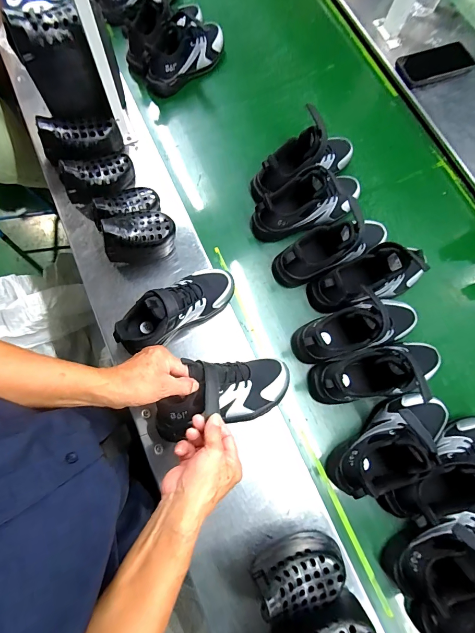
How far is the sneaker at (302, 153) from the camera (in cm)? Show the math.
Edge pixels: (322, 118), (255, 203)
Actual size across the view ≈ 21.5 cm
Size in pixels = √((322 − 255)² + (203 − 118)²) = 108 px
Focal length ≈ 330 px
Distance = focal length × actual size / size in pixels = 330 × 21.5 / 108 = 65.7 cm
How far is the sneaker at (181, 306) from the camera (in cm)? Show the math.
Edge pixels: (115, 341), (231, 275)
Actual size across the view ≈ 22.7 cm
Size in pixels = √((231 − 115)² + (341 − 275)²) = 133 px
Distance = focal length × actual size / size in pixels = 330 × 22.7 / 133 = 56.3 cm
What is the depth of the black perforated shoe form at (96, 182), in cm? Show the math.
Edge pixels: (60, 181), (135, 172)
Actual size across the view ≈ 14.5 cm
Size in pixels = √((135 − 60)² + (181 − 172)²) = 76 px
Distance = focal length × actual size / size in pixels = 330 × 14.5 / 76 = 63.0 cm
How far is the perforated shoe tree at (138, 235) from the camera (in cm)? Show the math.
Edge pixels: (102, 238), (175, 238)
Actual size across the view ≈ 13.0 cm
Size in pixels = 175 − 102 = 73 px
Distance = focal length × actual size / size in pixels = 330 × 13.0 / 73 = 58.8 cm
